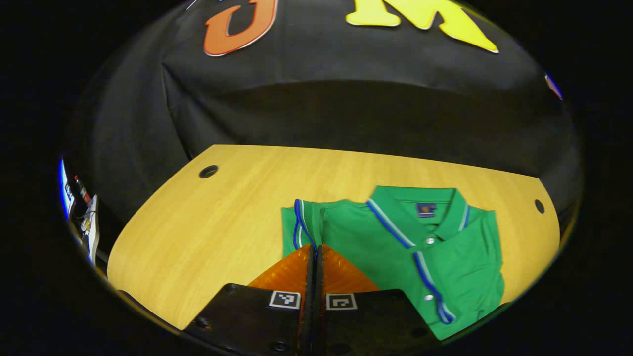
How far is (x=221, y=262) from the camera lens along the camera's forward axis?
162mm

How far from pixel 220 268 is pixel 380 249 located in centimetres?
21.3

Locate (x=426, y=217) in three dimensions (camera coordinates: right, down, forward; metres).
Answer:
(0.163, 0.064, 0.189)

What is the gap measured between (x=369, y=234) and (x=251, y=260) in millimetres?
159

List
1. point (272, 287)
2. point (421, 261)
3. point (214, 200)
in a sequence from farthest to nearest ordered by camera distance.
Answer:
point (214, 200)
point (421, 261)
point (272, 287)

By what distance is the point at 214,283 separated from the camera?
13.3 cm

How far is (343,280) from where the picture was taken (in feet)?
0.254

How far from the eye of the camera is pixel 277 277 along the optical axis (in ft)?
0.259

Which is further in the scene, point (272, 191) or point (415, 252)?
point (272, 191)

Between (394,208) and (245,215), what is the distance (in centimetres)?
23.5

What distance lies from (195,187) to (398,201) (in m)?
0.439

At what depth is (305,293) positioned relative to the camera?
0.062 m

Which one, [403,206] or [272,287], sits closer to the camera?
[272,287]

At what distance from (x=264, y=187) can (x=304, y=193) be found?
0.271 ft

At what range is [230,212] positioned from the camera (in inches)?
9.48

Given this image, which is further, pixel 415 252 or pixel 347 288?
pixel 415 252

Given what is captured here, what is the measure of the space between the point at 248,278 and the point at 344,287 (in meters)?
0.143

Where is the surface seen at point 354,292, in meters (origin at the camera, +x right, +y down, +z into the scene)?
(0.019, 0.063, 0.058)

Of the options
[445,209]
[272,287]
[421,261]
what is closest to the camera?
[272,287]

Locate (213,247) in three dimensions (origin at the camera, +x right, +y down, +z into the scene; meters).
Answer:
(-0.155, 0.116, 0.182)

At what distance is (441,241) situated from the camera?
5.99 inches

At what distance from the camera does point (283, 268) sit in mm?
92

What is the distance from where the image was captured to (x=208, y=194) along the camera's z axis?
0.284 m
